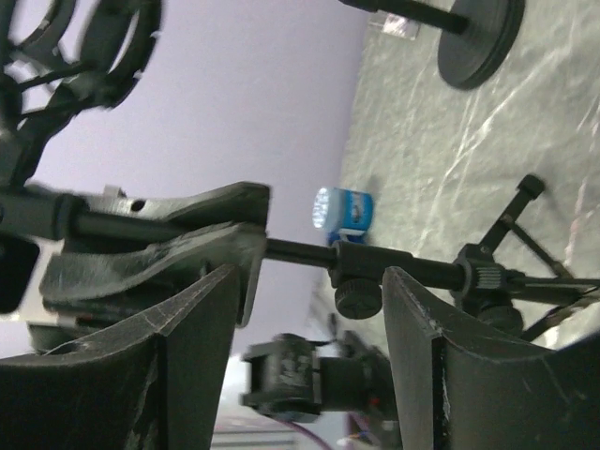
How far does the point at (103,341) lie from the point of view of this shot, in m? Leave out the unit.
0.083
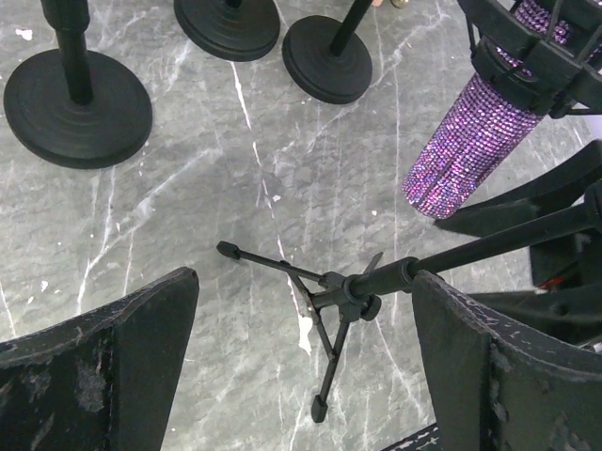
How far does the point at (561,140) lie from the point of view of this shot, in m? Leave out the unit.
0.621
